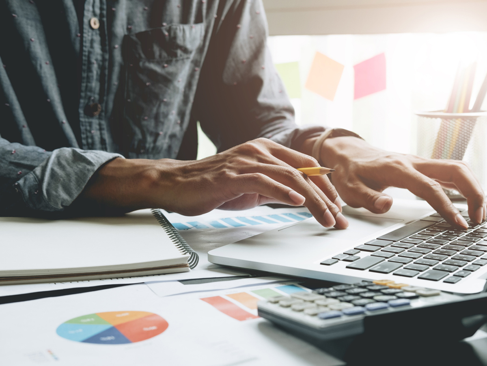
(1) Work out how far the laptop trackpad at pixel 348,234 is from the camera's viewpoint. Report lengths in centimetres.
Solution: I'd say 61 centimetres.
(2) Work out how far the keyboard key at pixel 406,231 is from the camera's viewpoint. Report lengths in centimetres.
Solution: I'd say 61 centimetres.
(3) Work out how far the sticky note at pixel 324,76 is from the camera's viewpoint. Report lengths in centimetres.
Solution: I'd say 107 centimetres.
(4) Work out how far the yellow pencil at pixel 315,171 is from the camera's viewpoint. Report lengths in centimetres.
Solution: I'd say 65 centimetres.
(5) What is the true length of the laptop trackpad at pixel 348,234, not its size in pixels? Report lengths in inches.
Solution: Around 5 inches, longest side.
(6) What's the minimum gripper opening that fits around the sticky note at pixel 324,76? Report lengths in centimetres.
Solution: It measures about 7 centimetres.
